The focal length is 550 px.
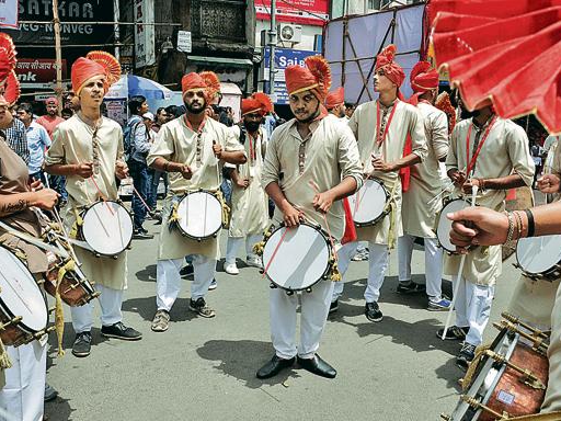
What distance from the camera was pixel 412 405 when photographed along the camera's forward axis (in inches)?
141

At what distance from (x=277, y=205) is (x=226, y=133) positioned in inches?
65.4

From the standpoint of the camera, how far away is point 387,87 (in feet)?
17.4

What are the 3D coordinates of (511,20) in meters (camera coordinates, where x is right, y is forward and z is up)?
(0.46, 1.11, 0.38)

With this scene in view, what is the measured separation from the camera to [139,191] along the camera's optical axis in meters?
9.58

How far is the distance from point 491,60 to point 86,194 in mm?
3799

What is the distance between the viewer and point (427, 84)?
5.98 metres

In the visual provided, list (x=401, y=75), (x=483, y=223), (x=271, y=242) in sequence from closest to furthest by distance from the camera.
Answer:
(x=483, y=223)
(x=271, y=242)
(x=401, y=75)

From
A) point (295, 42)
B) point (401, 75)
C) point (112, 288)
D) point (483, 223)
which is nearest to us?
point (483, 223)

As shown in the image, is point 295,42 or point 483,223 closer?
point 483,223

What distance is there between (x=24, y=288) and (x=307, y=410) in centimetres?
191

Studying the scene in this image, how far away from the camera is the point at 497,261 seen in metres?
4.27

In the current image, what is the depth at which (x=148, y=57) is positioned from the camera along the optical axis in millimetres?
17313

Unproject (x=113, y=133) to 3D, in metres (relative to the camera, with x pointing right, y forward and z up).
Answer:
(-1.37, 4.47, 0.63)

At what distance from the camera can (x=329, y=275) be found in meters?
3.74

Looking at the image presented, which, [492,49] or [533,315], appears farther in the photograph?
[533,315]

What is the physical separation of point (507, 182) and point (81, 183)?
10.7ft

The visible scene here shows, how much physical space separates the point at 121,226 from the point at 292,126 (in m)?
1.60

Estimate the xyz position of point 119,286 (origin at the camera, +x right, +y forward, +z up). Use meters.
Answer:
(-1.31, 4.44, -0.62)

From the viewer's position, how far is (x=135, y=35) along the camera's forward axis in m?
18.1

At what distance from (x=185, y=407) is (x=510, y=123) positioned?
121 inches

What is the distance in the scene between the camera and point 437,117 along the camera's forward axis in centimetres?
545
